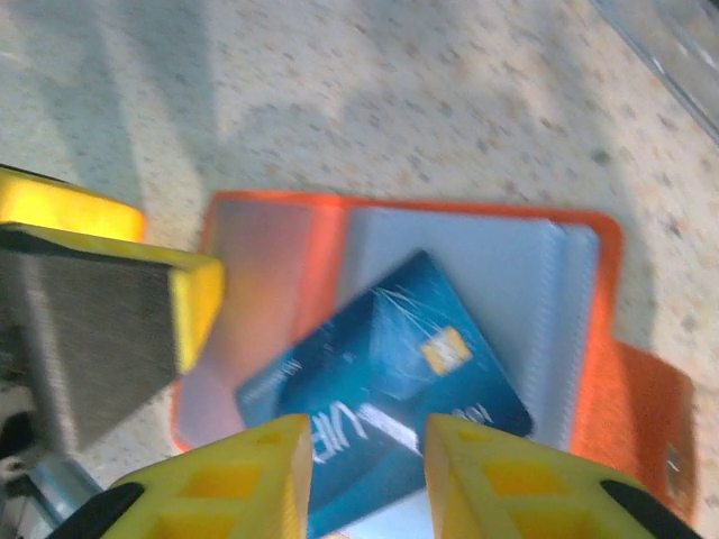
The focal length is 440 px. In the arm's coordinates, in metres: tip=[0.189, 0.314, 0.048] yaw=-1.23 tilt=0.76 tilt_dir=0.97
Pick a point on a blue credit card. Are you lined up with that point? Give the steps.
Blue credit card: at (382, 383)
Spot straight below the gripper: (429, 411)
Gap right in the picture ~ -0.014 m
Gap up in the picture ~ 0.007 m
Picture right, in the arm's axes = (cos(yaw), sin(yaw)) = (cos(-1.23), sin(-1.23)) = (0.334, -0.942)
Picture up, in the arm's axes = (-sin(yaw), cos(yaw)) = (0.942, 0.334)
Move = gap right * picture right + gap up * picture up = -0.014 * (0.334, -0.942) + 0.007 * (0.942, 0.334) = (0.002, 0.016) m
Goal = tip + move = (0.189, 0.314) + (0.002, 0.016) = (0.191, 0.330) m
Distance to move = sqrt(0.002**2 + 0.016**2) = 0.016 m
Lined up (within 0.02 m)? 0.016 < 0.02, so yes
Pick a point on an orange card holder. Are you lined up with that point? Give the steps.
Orange card holder: at (612, 372)
Spot straight below the gripper: (429, 411)
Gap right in the picture ~ 0.046 m
Gap up in the picture ~ 0.012 m
Picture right, in the arm's axes = (cos(yaw), sin(yaw)) = (cos(-1.23), sin(-1.23)) = (0.334, -0.942)
Picture up, in the arm's axes = (-sin(yaw), cos(yaw)) = (0.942, 0.334)
Move = gap right * picture right + gap up * picture up = 0.046 * (0.334, -0.942) + 0.012 * (0.942, 0.334) = (0.027, -0.039) m
Goal = tip + move = (0.189, 0.314) + (0.027, -0.039) = (0.216, 0.275) m
Distance to move = sqrt(0.027**2 + (-0.039)**2) = 0.047 m
Lined up (within 0.02 m)? 0.047 >= 0.02, so no
